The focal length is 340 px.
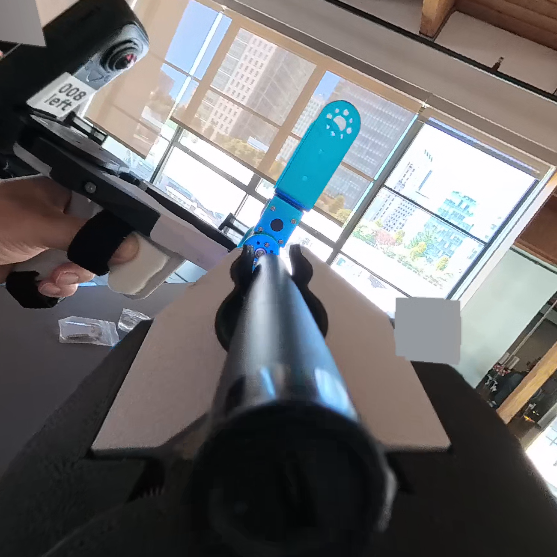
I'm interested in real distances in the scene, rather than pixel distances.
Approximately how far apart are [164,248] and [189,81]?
4603mm

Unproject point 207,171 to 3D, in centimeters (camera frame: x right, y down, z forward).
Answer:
(-85.5, -129.2, 413.8)

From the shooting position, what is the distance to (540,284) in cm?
259.2

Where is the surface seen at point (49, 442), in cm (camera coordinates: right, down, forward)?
(-4.3, 3.1, 6.4)

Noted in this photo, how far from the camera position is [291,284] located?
0.381ft

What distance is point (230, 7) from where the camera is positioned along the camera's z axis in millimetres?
3677

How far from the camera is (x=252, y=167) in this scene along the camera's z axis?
3917 millimetres

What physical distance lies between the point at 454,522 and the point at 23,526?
2.57 inches

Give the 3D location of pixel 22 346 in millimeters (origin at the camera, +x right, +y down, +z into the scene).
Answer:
(-230, 61, 309)

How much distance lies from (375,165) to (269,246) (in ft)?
11.918

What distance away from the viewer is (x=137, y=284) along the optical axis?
0.207 metres

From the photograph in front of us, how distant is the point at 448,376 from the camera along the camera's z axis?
7.8 cm

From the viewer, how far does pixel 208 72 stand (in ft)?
13.198

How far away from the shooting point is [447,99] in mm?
3045

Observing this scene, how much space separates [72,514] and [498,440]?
0.075m

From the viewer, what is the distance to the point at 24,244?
197mm

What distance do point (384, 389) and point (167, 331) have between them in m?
0.055
